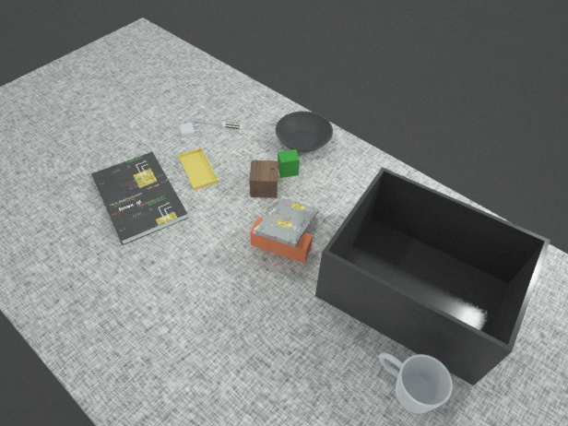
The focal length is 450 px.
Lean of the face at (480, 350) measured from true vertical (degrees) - 0 degrees
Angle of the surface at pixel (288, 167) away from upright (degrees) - 0 degrees
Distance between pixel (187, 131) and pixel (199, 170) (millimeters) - 126mm
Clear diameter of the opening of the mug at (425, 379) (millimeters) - 73mm
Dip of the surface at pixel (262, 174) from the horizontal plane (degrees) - 0 degrees
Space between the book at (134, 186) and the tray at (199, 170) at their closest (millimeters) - 40mm
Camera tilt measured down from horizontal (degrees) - 52 degrees
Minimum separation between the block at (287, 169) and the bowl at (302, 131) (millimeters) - 15mm
